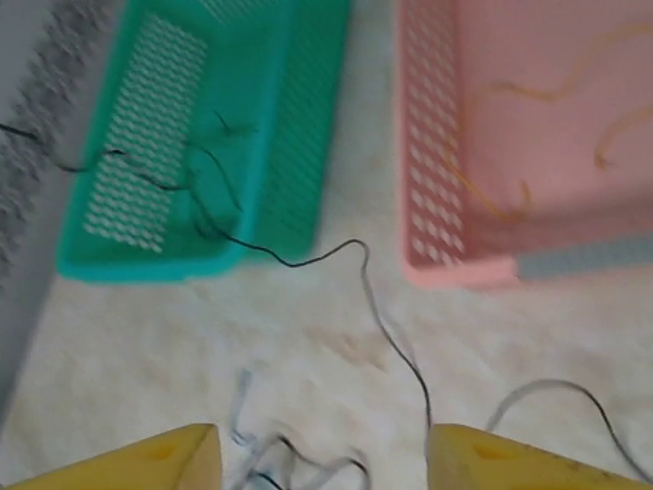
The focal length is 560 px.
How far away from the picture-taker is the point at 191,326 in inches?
20.91

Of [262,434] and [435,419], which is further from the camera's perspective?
[262,434]

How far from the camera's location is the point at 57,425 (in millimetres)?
626

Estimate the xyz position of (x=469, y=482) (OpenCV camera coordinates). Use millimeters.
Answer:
(18, 30, 70)

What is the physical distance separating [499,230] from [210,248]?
0.288 m

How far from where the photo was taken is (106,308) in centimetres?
63.4

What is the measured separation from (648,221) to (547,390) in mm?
110

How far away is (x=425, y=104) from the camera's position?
1.188ft

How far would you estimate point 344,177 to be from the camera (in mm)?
465

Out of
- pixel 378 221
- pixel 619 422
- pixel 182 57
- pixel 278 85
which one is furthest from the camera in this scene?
pixel 182 57

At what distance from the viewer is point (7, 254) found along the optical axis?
748 mm

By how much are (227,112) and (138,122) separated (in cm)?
9.3

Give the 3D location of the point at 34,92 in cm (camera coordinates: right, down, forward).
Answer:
(-40.0, -20.8, 75.2)

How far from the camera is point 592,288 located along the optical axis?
1.051 feet

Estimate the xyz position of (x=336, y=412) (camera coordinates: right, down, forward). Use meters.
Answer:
(0.007, 0.121, 0.403)

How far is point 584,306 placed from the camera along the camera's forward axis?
0.320 m

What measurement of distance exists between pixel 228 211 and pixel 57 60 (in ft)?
1.411

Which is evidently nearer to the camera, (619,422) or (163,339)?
(619,422)

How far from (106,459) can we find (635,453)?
29.1 cm

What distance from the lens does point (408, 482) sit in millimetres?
354

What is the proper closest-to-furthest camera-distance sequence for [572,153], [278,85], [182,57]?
[572,153]
[278,85]
[182,57]

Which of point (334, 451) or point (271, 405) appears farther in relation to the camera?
point (271, 405)

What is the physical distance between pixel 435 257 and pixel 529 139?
0.110m
